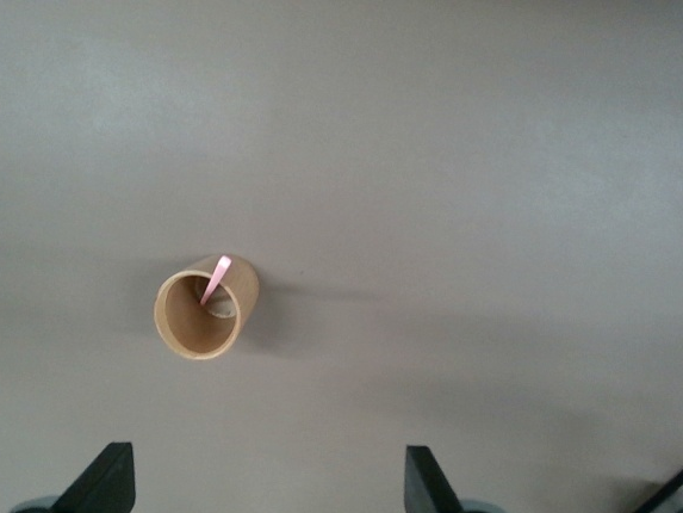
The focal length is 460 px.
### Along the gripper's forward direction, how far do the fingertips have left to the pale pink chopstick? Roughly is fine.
about 210 millimeters

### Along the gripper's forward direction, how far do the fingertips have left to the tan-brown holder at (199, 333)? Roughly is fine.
about 303 millimeters

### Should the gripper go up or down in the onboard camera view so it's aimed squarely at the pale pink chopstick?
up

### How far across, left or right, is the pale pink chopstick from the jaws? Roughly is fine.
51 millimeters to the left

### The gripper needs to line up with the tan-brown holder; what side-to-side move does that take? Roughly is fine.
92 millimeters to the left

